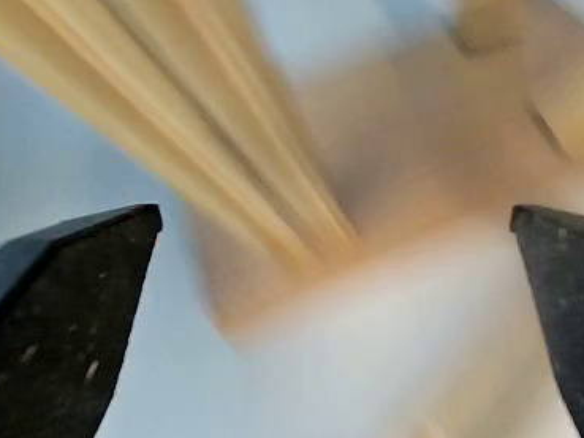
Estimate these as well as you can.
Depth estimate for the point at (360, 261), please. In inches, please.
8.3 in, roughly.
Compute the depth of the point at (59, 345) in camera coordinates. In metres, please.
0.073 m from the camera.
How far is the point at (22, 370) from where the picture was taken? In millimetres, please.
I'd say 67 mm.
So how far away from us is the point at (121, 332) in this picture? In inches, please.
I'd say 3.5 in.
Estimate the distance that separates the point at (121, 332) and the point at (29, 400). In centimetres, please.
About 2.2 cm apart.
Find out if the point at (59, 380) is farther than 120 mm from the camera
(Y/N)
N.
